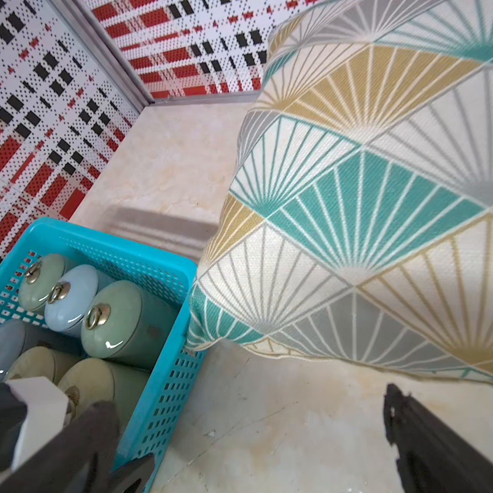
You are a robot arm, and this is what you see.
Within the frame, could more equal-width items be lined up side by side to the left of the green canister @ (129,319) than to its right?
no
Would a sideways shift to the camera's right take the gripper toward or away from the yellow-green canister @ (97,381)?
away from
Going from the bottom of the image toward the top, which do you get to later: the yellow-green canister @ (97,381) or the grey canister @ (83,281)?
the grey canister
